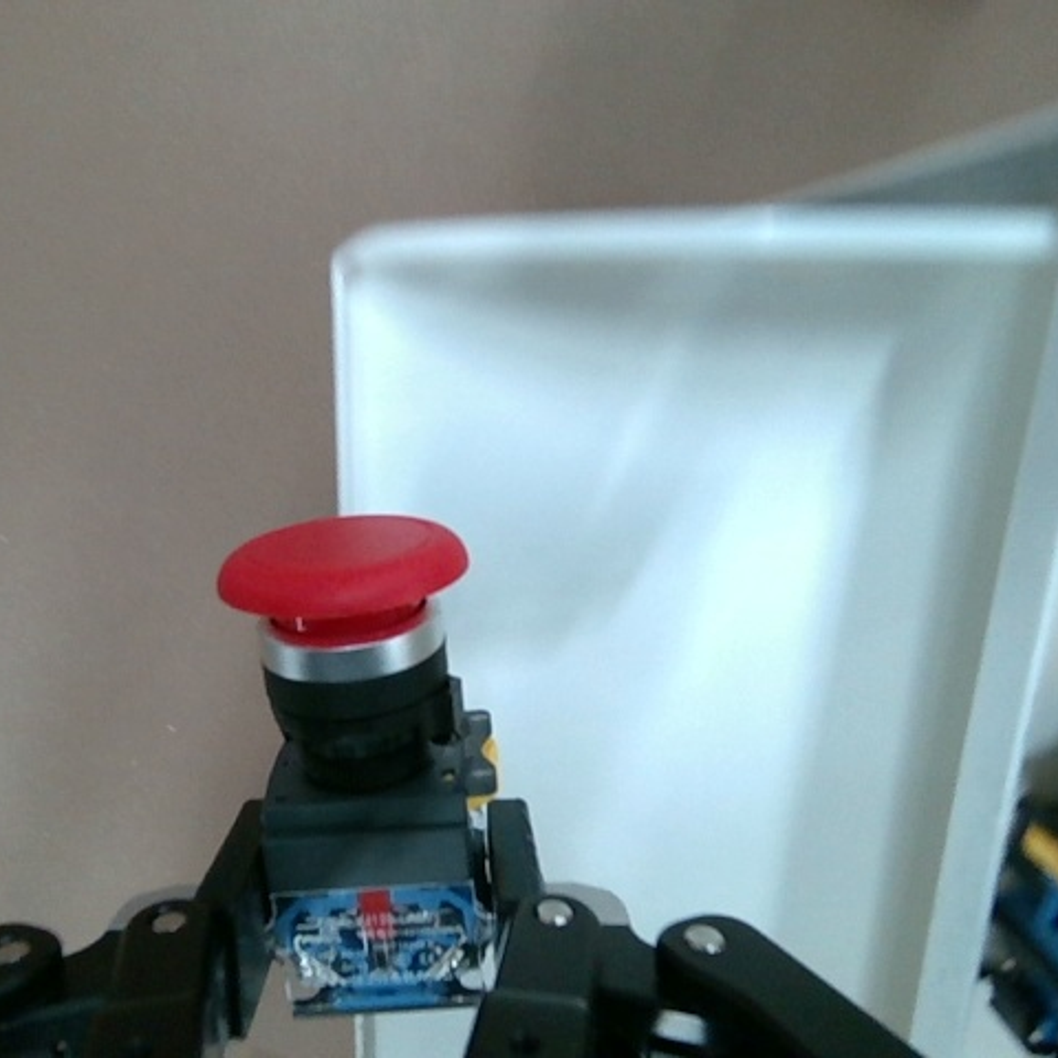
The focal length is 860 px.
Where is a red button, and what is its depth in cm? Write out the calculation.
Pixel: (353, 578)
Edge pixels: (219, 580), (452, 580)
Apparent size = 452 − 219 = 233 px
Physical size ≈ 3.7 cm
Depth = focal length × physical size / apparent size = 860 × 3.7 / 233 = 13.7 cm
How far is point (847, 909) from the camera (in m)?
0.25
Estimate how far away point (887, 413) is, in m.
0.20
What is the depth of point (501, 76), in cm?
31.2
